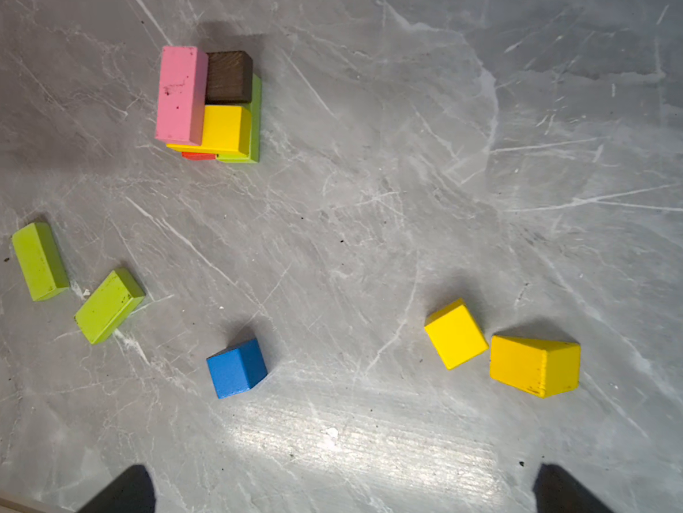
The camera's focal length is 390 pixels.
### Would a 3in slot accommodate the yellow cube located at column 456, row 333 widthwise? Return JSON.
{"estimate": true}

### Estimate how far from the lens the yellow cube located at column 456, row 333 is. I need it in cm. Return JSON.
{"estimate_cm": 24.6}

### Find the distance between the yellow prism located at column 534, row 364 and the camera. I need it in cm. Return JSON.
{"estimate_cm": 24.0}

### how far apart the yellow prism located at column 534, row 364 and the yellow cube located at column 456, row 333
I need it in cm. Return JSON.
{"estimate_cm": 5.0}

